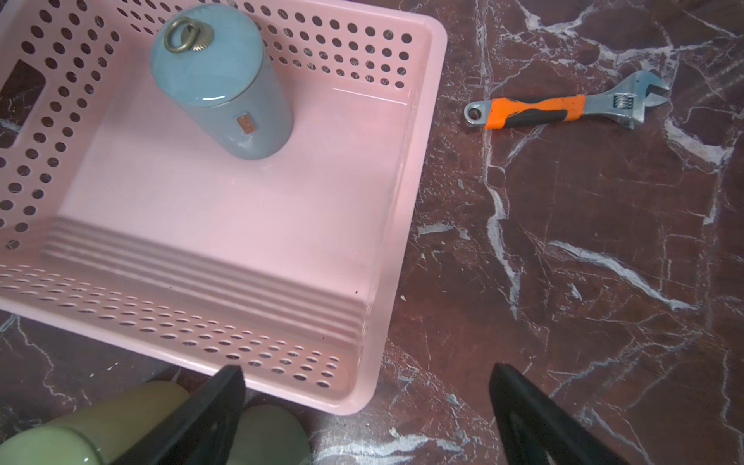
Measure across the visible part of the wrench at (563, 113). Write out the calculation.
Actual size ≈ 17.6 cm
Edges: (485, 128), (659, 95)
Size in pixels = √((659 − 485)² + (128 − 95)²) = 177 px
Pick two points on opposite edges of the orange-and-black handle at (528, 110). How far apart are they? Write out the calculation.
Actual size ≈ 11.4 cm
Edges: (464, 115), (584, 107)
Size in pixels = √((584 − 464)² + (115 − 107)²) = 120 px
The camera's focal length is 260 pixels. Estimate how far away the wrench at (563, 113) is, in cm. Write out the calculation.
Depth = focal length × actual size ÷ size in pixels = 260 × 17.6 ÷ 177 = 25.9 cm
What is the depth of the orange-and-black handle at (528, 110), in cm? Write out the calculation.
Depth = focal length × actual size ÷ size in pixels = 260 × 11.4 ÷ 120 = 24.7 cm
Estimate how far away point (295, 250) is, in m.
0.244
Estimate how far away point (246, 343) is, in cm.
19.3
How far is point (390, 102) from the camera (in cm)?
27.1
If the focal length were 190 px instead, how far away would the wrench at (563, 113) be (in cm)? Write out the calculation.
Depth = focal length × actual size ÷ size in pixels = 190 × 17.6 ÷ 177 = 18.9 cm
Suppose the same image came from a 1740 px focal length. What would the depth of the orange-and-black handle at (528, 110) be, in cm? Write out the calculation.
Depth = focal length × actual size ÷ size in pixels = 1740 × 11.4 ÷ 120 = 165.3 cm
